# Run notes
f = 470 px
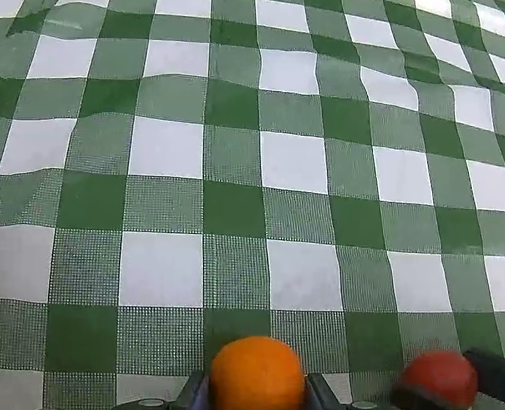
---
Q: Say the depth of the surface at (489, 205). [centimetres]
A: roughly 24.4 cm
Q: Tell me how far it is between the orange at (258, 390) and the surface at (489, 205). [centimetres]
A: roughly 18.6 cm
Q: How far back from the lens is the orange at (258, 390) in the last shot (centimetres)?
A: roughly 13.1 cm
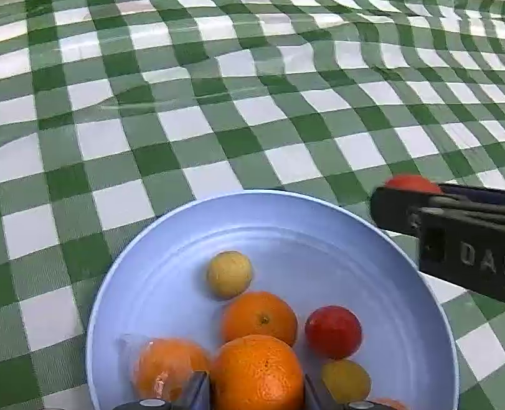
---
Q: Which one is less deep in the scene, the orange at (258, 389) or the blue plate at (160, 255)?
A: the orange
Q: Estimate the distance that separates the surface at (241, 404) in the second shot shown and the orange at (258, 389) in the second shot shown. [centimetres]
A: roughly 0.7 cm
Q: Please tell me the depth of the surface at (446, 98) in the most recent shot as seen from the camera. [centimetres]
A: roughly 44.1 cm
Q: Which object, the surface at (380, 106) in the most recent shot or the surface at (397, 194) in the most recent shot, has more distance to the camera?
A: the surface at (380, 106) in the most recent shot
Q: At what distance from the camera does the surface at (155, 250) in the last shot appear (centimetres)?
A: roughly 25.3 cm
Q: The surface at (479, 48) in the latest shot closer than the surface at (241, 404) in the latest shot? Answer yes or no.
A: no
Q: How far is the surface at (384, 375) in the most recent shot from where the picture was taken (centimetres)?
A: roughly 24.4 cm
